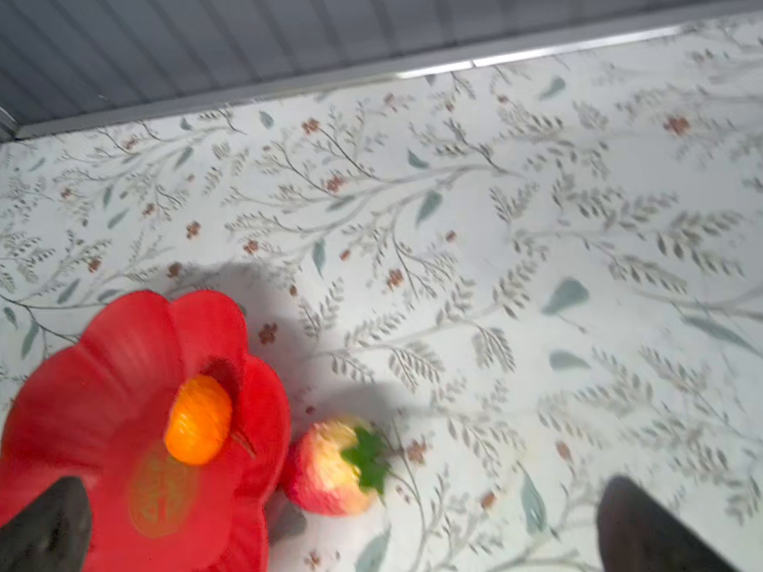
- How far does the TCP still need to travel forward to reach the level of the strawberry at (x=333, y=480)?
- 12.8 cm
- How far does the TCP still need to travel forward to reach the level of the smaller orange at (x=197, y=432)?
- 17.7 cm
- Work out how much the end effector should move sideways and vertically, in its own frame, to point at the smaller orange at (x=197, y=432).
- left: 9.3 cm and down: 18.1 cm
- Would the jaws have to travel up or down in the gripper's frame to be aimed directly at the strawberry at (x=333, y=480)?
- down
